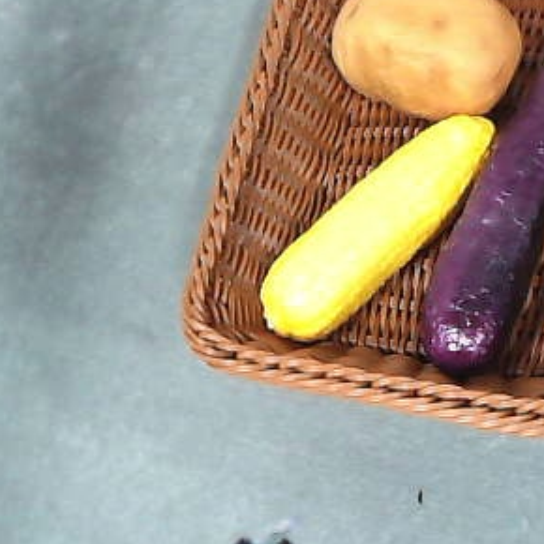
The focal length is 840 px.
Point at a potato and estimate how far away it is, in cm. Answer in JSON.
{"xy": [428, 40], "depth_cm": 36.7}
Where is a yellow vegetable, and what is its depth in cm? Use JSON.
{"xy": [374, 229], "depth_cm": 37.0}
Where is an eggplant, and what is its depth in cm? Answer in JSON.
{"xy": [518, 190], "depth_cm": 35.9}
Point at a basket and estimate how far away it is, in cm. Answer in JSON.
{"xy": [239, 321], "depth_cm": 39.0}
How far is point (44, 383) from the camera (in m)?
0.46
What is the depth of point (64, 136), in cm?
50.2
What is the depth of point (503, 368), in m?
0.38
